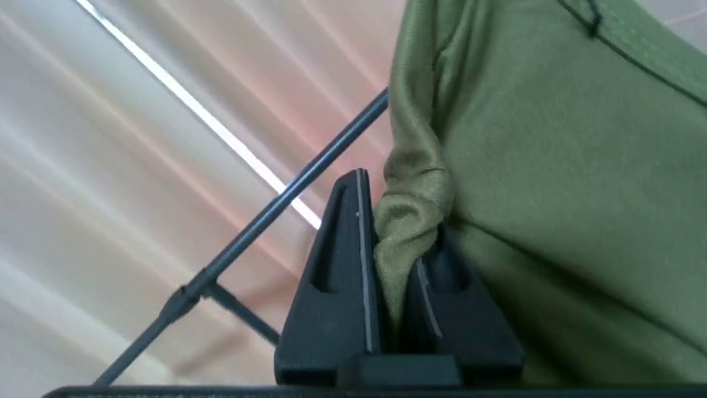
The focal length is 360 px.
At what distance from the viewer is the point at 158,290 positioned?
0.68 m

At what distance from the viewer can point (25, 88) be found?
56.6 centimetres

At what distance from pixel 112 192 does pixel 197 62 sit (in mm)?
261

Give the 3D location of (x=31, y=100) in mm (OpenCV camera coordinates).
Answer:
(-493, -149, 569)

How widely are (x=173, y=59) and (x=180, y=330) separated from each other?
1.600 feet

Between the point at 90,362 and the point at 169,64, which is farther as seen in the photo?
the point at 90,362

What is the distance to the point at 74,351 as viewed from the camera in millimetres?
669

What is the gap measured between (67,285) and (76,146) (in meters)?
0.25

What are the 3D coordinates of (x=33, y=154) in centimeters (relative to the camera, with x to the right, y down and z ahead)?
(-49.5, -6.6, 57.4)

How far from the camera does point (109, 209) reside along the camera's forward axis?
2.013 ft

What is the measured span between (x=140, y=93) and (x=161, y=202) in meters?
0.19

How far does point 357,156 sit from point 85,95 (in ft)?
1.54

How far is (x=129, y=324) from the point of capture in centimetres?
66.9

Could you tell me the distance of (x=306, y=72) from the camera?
2.079 ft

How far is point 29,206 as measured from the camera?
603mm

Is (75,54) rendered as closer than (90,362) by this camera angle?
Yes

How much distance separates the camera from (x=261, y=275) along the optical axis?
2.355 ft

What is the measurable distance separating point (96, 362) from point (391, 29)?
32.57 inches

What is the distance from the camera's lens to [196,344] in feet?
2.31

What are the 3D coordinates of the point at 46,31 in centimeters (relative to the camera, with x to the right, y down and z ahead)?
(-46.0, -25.1, 56.0)
